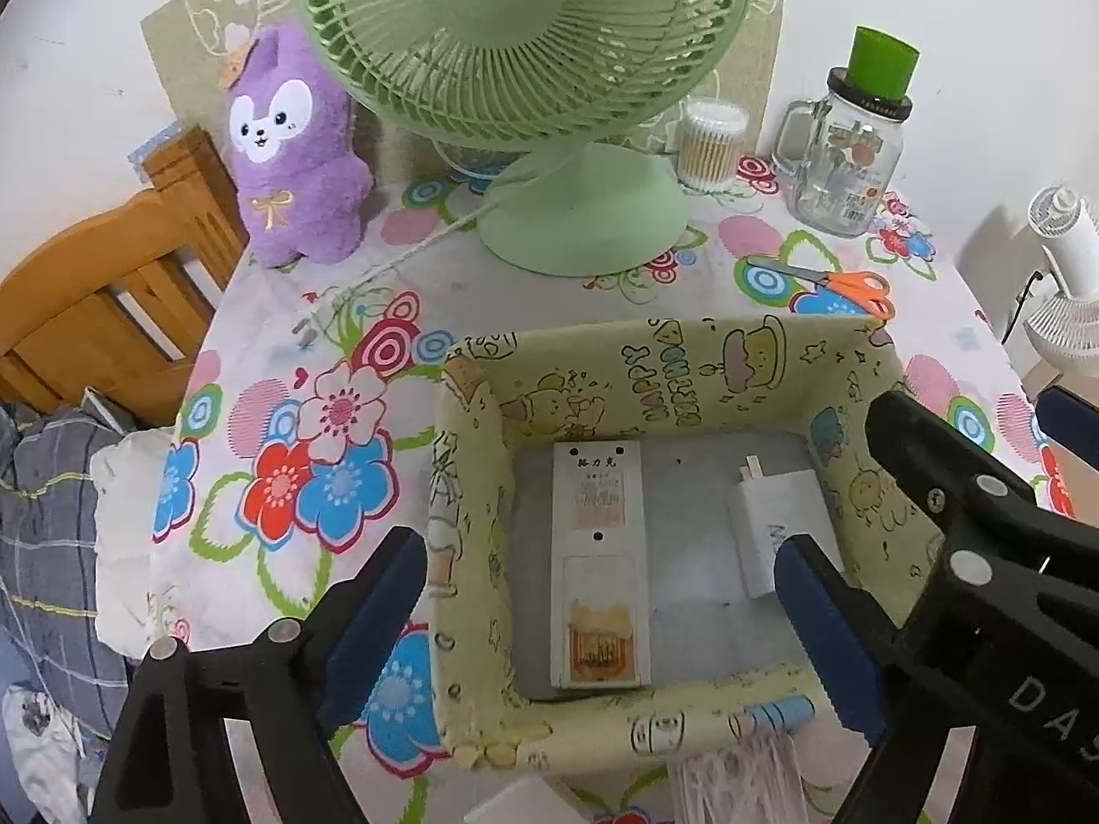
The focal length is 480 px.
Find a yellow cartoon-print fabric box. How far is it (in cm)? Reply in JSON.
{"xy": [670, 372], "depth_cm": 21.3}
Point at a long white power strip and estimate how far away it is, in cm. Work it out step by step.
Pixel: (600, 567)
Edges: (550, 566), (647, 567)
Size in the image = sqrt((647 - 550)^2 + (567 - 566)^2) = 97 px
Real size: about 4.5 cm
Depth = focal length * real size / size in the image = 480 * 4.5 / 97 = 22.3 cm
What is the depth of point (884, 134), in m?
0.28
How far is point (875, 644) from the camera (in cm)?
6.6
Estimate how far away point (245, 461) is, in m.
0.27
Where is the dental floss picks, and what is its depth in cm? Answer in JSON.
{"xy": [740, 792], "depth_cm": 16.0}
